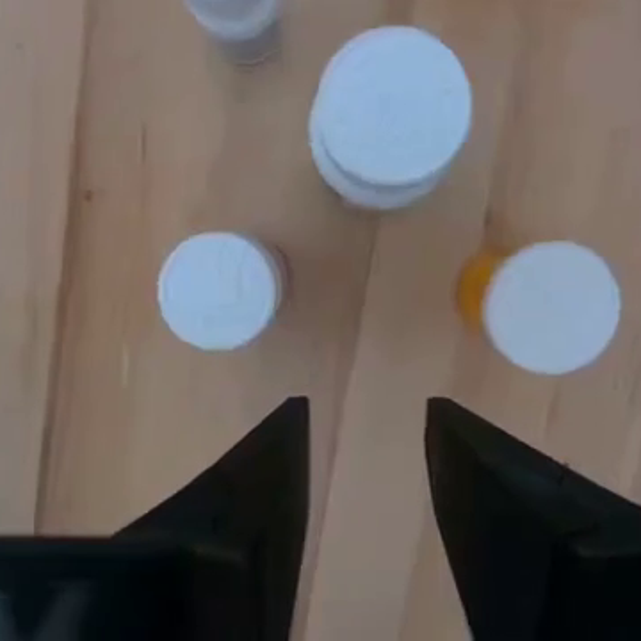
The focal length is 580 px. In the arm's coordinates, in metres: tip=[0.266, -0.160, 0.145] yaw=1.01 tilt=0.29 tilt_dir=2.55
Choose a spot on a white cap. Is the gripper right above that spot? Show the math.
White cap: at (551, 310)
Spot straight below the gripper: (343, 347)
Error right in the image ≈ 0.072 m
Error up in the image ≈ 0.018 m
Image right, in the arm's axes = (cos(yaw), sin(yaw)) = (cos(1.01), sin(1.01)) = (0.532, 0.847)
Image up, in the arm's axes = (-sin(yaw), cos(yaw)) = (-0.847, 0.532)
Move = error right × image right + error up × image up = 0.072 × (0.532, 0.847) + 0.018 × (-0.847, 0.532) = (0.023, 0.071) m
Goal = tip + move = (0.266, -0.160) + (0.023, 0.071) = (0.289, -0.089) m
Length of the move = √(0.023² + 0.071²) = 0.075 m
Lined up (within 0.02 m)? 0.075 ≥ 0.02, so no
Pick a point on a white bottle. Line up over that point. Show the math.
White bottle: at (392, 113)
Spot straight below the gripper: (343, 347)
Error right in the image ≈ 0.011 m
Error up in the image ≈ 0.078 m
Image right, in the arm's axes = (cos(yaw), sin(yaw)) = (cos(1.01), sin(1.01)) = (0.532, 0.847)
Image up, in the arm's axes = (-sin(yaw), cos(yaw)) = (-0.847, 0.532)
Move = error right × image right + error up × image up = 0.011 × (0.532, 0.847) + 0.078 × (-0.847, 0.532) = (-0.060, 0.051) m
Goal = tip + move = (0.266, -0.160) + (-0.060, 0.051) = (0.206, -0.109) m
Length of the move = √((-0.060)² + 0.051²) = 0.079 m
Lined up before the move (within 0.02 m)? 0.079 ≥ 0.02, so no
